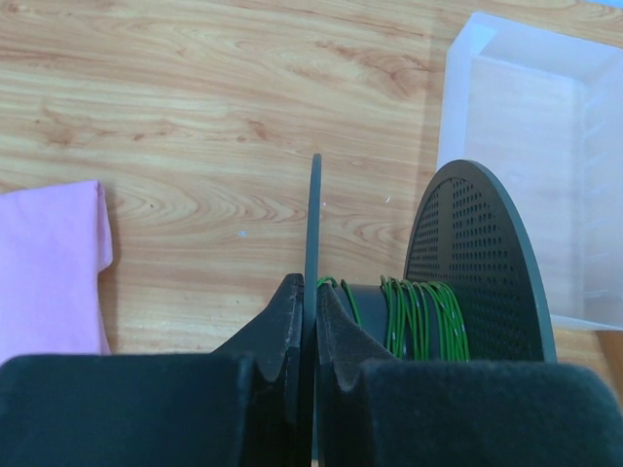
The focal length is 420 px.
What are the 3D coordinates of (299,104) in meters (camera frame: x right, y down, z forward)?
(-0.013, -0.131, 0.429)

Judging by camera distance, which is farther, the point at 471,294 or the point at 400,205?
the point at 400,205

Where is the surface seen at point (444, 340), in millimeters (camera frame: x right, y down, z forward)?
(51, 41, 161)

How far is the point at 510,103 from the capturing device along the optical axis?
1.522 ft

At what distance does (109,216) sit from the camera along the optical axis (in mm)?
377

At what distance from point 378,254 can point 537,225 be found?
17.7 cm

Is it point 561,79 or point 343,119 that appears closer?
point 343,119

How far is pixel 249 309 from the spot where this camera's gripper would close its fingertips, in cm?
23.8

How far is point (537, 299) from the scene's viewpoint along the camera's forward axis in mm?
121

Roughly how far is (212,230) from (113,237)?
87 millimetres

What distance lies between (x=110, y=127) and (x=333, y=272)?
251 mm

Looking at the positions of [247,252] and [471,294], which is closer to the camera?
[471,294]

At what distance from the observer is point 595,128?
1.481 feet

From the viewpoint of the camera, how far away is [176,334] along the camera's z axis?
362mm

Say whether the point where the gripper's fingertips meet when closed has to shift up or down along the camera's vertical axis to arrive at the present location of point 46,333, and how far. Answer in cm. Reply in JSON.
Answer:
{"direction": "down", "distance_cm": 5.5}

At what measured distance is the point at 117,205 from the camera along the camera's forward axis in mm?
380

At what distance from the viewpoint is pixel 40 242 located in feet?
1.071

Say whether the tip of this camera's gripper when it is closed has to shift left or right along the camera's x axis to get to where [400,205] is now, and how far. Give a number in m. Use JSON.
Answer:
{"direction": "right", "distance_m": 0.089}

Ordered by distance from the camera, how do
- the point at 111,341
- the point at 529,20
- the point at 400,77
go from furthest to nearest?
the point at 529,20 → the point at 400,77 → the point at 111,341

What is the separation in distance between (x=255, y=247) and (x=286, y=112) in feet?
0.467

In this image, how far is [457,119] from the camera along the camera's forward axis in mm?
403

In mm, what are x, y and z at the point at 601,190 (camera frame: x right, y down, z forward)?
(296, -44, 425)

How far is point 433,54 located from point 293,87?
0.542 ft

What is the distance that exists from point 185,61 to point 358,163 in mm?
202

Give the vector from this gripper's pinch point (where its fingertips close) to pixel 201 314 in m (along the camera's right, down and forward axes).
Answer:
(-0.096, 0.052, 0.220)

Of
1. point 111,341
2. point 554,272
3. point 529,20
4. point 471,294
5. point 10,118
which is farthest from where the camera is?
point 529,20

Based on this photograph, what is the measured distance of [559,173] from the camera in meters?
0.452
